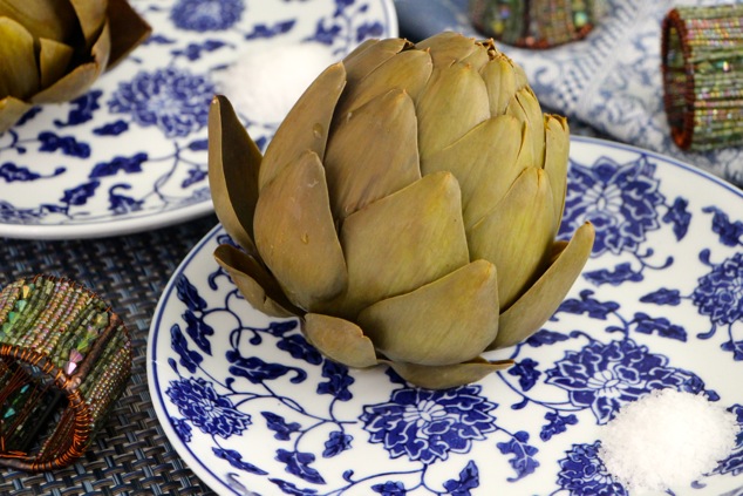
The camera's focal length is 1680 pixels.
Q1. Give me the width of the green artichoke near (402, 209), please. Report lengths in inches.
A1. approximately 4.3 in

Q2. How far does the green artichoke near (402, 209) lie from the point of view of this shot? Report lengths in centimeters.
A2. approximately 46.5 cm

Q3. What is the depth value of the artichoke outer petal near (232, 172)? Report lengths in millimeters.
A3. approximately 510 mm

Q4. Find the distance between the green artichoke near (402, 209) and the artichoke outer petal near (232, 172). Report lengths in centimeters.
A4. approximately 6.9 cm

